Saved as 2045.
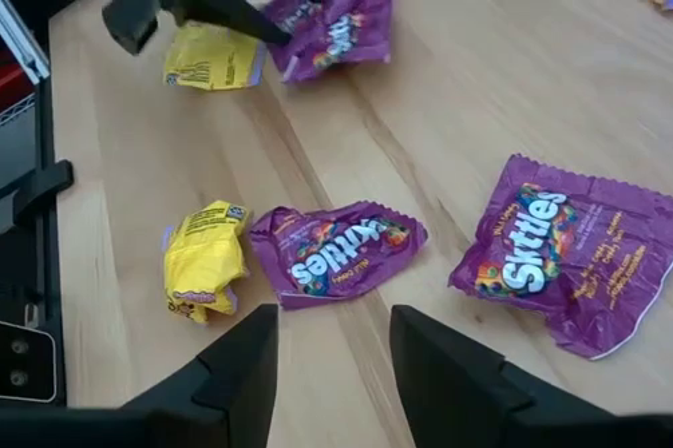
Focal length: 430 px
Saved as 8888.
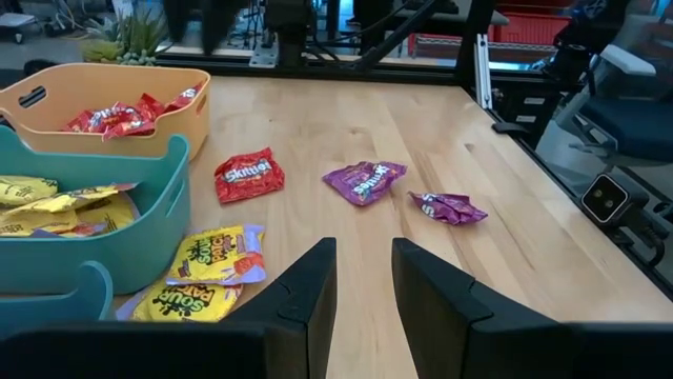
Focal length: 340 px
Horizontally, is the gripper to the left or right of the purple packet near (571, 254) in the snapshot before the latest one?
left

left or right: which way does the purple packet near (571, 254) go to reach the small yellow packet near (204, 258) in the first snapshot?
left

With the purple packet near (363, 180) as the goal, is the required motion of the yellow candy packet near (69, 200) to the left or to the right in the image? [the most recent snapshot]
right

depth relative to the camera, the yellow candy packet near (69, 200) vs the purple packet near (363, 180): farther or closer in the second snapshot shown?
closer

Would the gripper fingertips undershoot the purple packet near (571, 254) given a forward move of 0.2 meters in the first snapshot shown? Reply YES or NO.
NO

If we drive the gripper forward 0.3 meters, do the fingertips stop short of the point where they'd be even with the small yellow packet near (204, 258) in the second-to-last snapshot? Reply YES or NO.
NO

